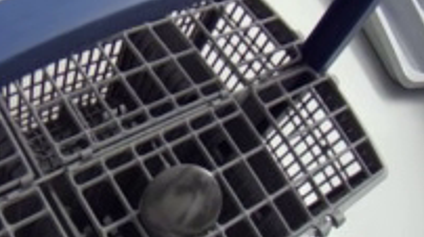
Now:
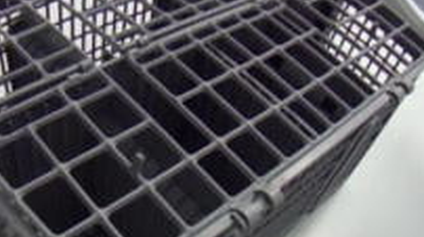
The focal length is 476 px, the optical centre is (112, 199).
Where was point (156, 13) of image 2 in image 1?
[106, 114]
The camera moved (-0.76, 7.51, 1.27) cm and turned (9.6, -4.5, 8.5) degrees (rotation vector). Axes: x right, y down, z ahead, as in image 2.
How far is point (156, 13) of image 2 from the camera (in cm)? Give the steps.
Match in image 1: (106, 114)
Lens distortion: too large to triangulate
Estimated depth ≈ 18.7 cm
